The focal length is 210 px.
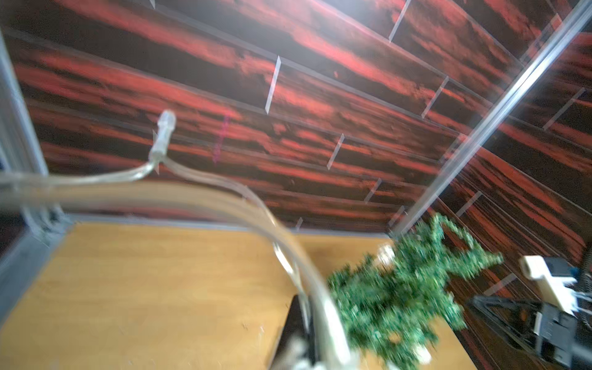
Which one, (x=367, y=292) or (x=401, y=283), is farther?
(x=367, y=292)

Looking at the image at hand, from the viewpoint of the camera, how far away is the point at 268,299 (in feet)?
1.808

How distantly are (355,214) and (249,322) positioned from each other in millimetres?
532

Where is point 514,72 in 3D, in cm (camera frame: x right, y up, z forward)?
(63.9, 32.0, 62.0)

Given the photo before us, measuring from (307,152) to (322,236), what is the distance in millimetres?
346

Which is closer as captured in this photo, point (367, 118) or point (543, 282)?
point (543, 282)

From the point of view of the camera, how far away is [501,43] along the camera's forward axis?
1.806ft

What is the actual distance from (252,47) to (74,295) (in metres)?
0.583

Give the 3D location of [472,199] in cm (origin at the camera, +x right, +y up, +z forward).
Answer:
(60.5, -4.4, 73.3)

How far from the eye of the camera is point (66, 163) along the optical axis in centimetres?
45.0

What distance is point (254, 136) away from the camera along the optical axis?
0.524m

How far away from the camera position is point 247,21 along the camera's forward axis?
38.1 centimetres

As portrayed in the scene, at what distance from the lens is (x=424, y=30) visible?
473mm

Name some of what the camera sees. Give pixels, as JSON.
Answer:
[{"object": "pale wire", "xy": [249, 198]}]

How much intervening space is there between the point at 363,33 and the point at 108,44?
0.478 m

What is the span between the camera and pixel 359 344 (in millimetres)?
353

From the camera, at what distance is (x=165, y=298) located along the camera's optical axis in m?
0.467

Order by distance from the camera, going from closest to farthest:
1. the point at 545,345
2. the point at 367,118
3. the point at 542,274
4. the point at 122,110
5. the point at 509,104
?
the point at 545,345 < the point at 542,274 < the point at 122,110 < the point at 367,118 < the point at 509,104
